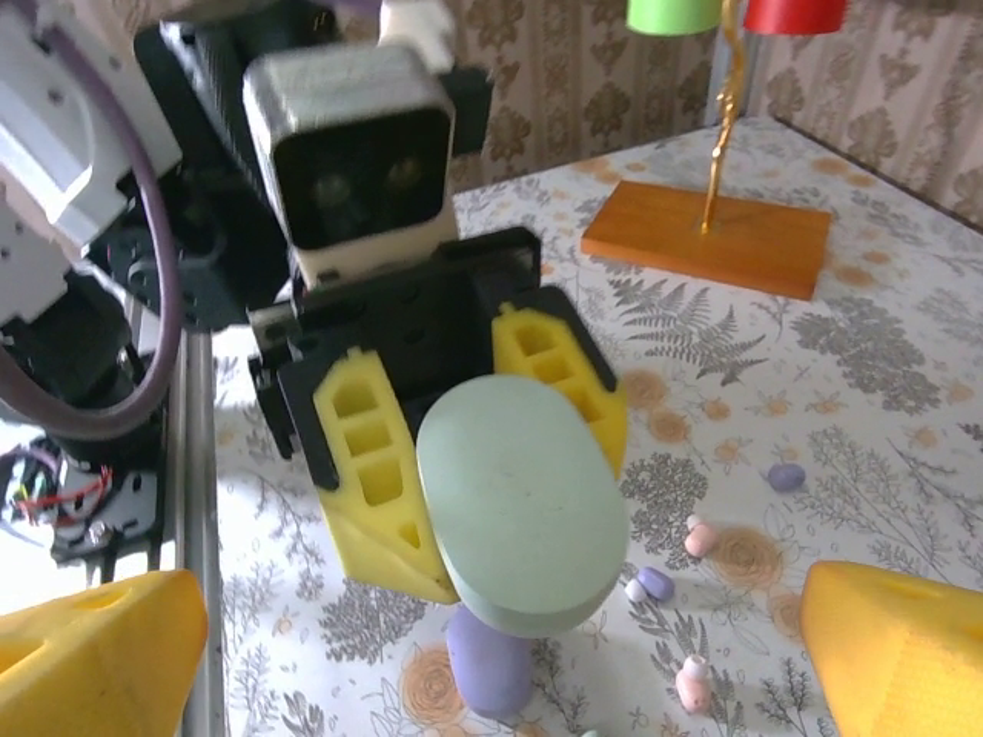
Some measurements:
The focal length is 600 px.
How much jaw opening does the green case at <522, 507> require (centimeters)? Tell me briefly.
Measured across, the green case at <522, 507> comes to 3.9 cm.

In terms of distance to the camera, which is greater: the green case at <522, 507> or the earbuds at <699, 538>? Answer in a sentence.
For the green case at <522, 507> versus the earbuds at <699, 538>, the deeper object is the earbuds.

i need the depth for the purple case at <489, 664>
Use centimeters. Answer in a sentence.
Measured from the camera, the purple case at <489, 664> is 30.5 cm away.

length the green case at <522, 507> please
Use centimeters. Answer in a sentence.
The actual length of the green case at <522, 507> is close to 5.9 cm.

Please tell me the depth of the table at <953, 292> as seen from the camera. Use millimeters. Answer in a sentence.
The distance between the lens and the table at <953, 292> is 505 mm.

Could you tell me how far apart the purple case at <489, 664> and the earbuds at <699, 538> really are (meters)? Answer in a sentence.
The 3D distance between the purple case at <489, 664> and the earbuds at <699, 538> comes to 0.145 m.

